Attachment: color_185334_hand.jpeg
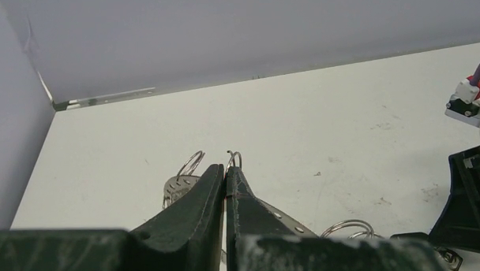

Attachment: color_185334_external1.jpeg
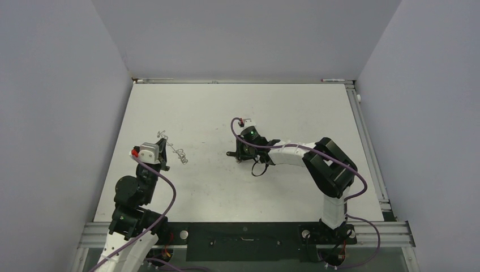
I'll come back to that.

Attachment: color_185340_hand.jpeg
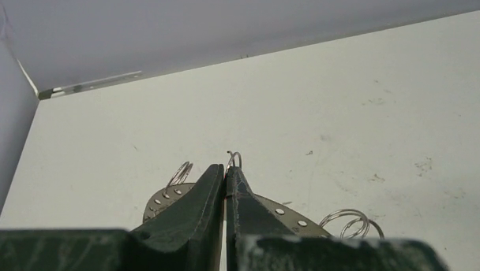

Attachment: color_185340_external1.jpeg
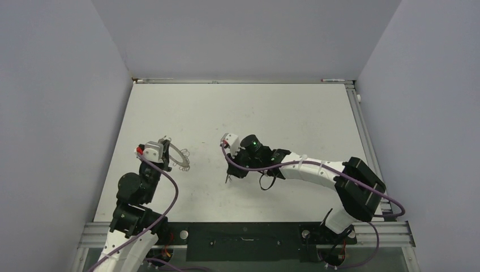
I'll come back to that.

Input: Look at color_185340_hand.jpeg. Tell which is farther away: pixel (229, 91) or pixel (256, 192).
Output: pixel (229, 91)
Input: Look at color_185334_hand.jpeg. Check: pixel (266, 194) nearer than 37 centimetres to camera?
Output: nope
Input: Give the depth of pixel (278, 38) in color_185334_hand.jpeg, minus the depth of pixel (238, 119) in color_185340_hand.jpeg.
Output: 14.9 centimetres
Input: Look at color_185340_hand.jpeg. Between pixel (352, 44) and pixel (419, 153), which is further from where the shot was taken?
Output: pixel (352, 44)
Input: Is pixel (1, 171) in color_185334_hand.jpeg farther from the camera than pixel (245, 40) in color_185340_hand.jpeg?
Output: nope
